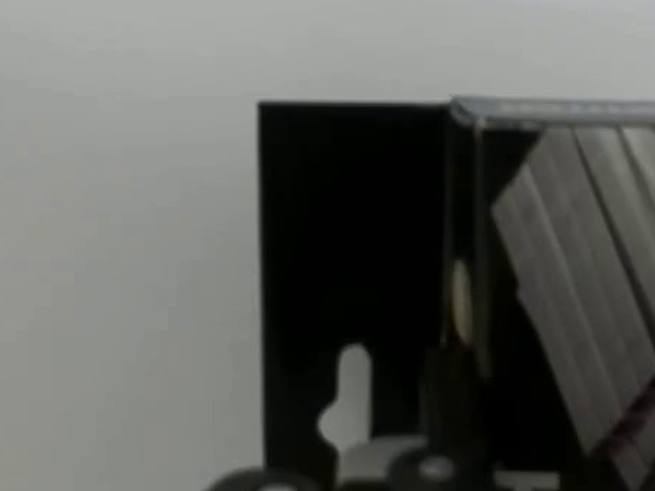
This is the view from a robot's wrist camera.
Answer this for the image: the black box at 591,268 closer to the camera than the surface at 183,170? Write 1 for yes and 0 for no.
1
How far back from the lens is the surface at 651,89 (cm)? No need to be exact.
21 centimetres.
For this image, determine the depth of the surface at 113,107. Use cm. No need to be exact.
21 centimetres.
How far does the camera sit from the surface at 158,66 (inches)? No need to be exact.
8 inches.
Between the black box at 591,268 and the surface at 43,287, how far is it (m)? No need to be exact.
0.13 metres.
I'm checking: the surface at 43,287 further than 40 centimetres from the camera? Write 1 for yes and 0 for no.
0
